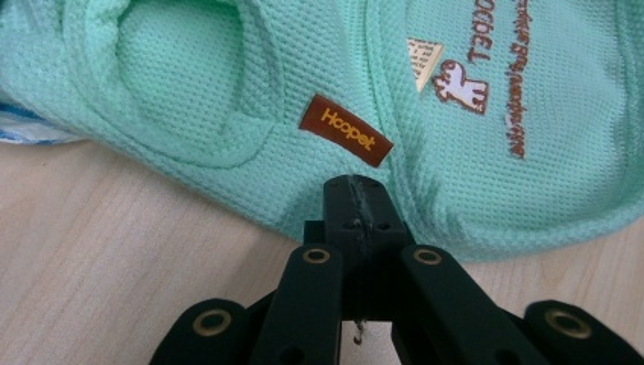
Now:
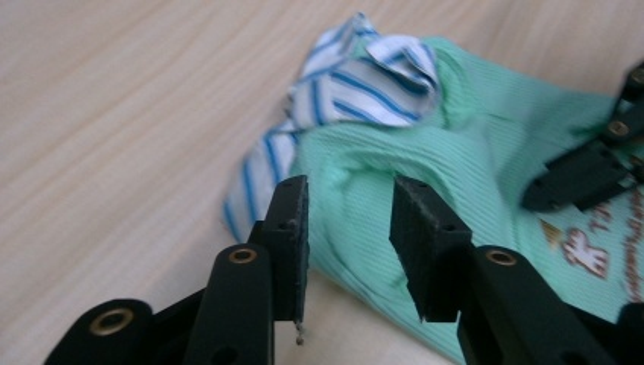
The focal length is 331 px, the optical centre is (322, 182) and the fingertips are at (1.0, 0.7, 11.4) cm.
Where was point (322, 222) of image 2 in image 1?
[74, 67]
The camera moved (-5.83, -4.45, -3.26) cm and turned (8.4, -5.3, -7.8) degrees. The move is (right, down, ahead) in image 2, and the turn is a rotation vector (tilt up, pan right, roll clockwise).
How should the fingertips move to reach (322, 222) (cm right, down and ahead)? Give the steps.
Match in image 1: (74, 67)
Lens distortion: small
Corrected for the turn = (74, 67) rotated by (-8.4, 5.3, 7.8) degrees = (141, 97)
Disparity in x = 141 − 322 = -181 px
Pixels from centre = 141 − 322 = -181 px
Depth = (focal length × move right − pixels from centre × move ahead) ÷ disparity = (331 × (-5.83) − (-181) × (-3.26)) ÷ (-181) = (-1929.73 − 590.06) ÷ (-181) = -2519.79 ÷ (-181) = 13.9 cm
Right of the camera = (x − centre x) × depth ÷ focal length = (322 − 322) × 13.9 ÷ 331 = 0.0 cm
Down from the camera = (y − centre y) × depth ÷ focal length = (222 − 182) × 13.9 ÷ 331 = 1.7 cm
Offset = (right, down, depth) − fingertips = (0.0, 1.7, 13.9) − (1.0, 0.7, 11.4) = (-1.0, 1.0, 2.5) cm
Between the fingers? no
